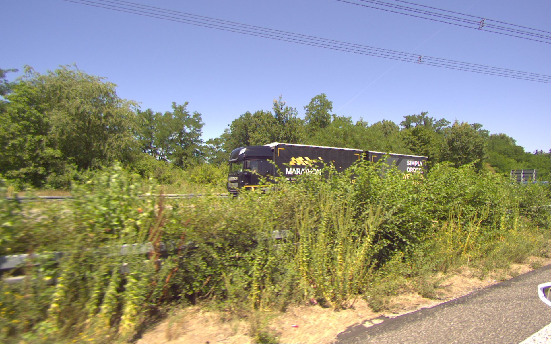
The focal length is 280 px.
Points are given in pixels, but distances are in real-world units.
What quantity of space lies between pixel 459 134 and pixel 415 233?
54.2 meters

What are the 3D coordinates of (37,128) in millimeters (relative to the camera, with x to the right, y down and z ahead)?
(-19412, -3542, 22817)

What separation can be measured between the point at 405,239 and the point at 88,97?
93.7ft

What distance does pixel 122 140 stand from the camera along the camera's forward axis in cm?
2675

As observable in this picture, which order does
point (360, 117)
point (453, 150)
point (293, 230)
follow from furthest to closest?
point (453, 150), point (360, 117), point (293, 230)

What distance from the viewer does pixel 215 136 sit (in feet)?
182

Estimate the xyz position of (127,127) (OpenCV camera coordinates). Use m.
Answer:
(-13.44, -3.99, 25.37)

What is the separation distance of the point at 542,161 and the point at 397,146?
66.1 m

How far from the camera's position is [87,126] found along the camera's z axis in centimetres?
2513

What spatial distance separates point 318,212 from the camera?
3.73m

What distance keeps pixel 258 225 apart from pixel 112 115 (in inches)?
1030

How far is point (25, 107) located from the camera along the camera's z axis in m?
22.2

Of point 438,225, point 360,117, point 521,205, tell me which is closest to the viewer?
point 438,225

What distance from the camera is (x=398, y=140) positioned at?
41.4 metres

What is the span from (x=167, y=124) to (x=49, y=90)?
47.7 ft

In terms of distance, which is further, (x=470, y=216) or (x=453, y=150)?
(x=453, y=150)

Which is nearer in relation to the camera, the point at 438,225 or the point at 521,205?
the point at 438,225

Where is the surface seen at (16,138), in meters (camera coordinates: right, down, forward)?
(-19.66, -2.56, 21.25)

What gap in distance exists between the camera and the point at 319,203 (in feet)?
12.8

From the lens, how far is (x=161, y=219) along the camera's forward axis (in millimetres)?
3115

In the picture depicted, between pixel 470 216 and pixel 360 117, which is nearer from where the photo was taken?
pixel 470 216

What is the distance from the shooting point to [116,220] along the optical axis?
10.1ft

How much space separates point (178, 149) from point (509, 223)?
35441mm
